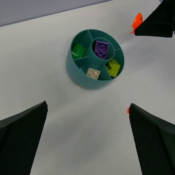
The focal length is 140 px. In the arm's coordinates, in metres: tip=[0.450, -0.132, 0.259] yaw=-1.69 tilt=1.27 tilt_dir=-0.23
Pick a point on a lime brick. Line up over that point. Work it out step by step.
Lime brick: at (113, 68)
Spot straight below the gripper: (59, 127)
Offset right in the image: about 0.104 m
Offset up in the image: about 0.134 m
Image right, in the arm's axes = (cos(yaw), sin(yaw)) = (cos(-1.69), sin(-1.69)) = (-0.119, -0.993)
Image up, in the arm's axes = (-sin(yaw), cos(yaw)) = (0.993, -0.119)
Move = offset right * image right + offset up * image up = 0.104 * (-0.119, -0.993) + 0.134 * (0.993, -0.119) = (0.121, -0.119) m
Goal = tip + move = (0.450, -0.132) + (0.121, -0.119) = (0.571, -0.251) m
Distance to move = sqrt(0.121^2 + (-0.119)^2) = 0.170 m
Already lined up (within 0.02 m)? 0.170 >= 0.02, so no
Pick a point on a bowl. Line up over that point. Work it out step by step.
Bowl: at (86, 83)
Spot straight below the gripper: (59, 127)
Offset right in the image: about 0.052 m
Offset up in the image: about 0.106 m
Image right, in the arm's axes = (cos(yaw), sin(yaw)) = (cos(-1.69), sin(-1.69)) = (-0.119, -0.993)
Image up, in the arm's axes = (-sin(yaw), cos(yaw)) = (0.993, -0.119)
Move = offset right * image right + offset up * image up = 0.052 * (-0.119, -0.993) + 0.106 * (0.993, -0.119) = (0.099, -0.064) m
Goal = tip + move = (0.450, -0.132) + (0.099, -0.064) = (0.549, -0.196) m
Distance to move = sqrt(0.099^2 + (-0.064)^2) = 0.118 m
Already lined up (within 0.02 m)? 0.118 >= 0.02, so no
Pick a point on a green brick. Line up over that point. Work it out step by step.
Green brick: at (79, 51)
Spot straight below the gripper: (59, 127)
Offset right in the image: about 0.028 m
Offset up in the image: about 0.201 m
Image right, in the arm's axes = (cos(yaw), sin(yaw)) = (cos(-1.69), sin(-1.69)) = (-0.119, -0.993)
Image up, in the arm's axes = (-sin(yaw), cos(yaw)) = (0.993, -0.119)
Move = offset right * image right + offset up * image up = 0.028 * (-0.119, -0.993) + 0.201 * (0.993, -0.119) = (0.196, -0.052) m
Goal = tip + move = (0.450, -0.132) + (0.196, -0.052) = (0.646, -0.184) m
Distance to move = sqrt(0.196^2 + (-0.052)^2) = 0.203 m
Already lined up (within 0.02 m)? 0.203 >= 0.02, so no
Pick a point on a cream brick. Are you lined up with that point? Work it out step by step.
Cream brick: at (93, 73)
Spot straight below the gripper: (59, 127)
Offset right in the image: about 0.065 m
Offset up in the image: about 0.131 m
Image right, in the arm's axes = (cos(yaw), sin(yaw)) = (cos(-1.69), sin(-1.69)) = (-0.119, -0.993)
Image up, in the arm's axes = (-sin(yaw), cos(yaw)) = (0.993, -0.119)
Move = offset right * image right + offset up * image up = 0.065 * (-0.119, -0.993) + 0.131 * (0.993, -0.119) = (0.122, -0.080) m
Goal = tip + move = (0.450, -0.132) + (0.122, -0.080) = (0.572, -0.212) m
Distance to move = sqrt(0.122^2 + (-0.080)^2) = 0.146 m
Lined up (within 0.02 m)? 0.146 >= 0.02, so no
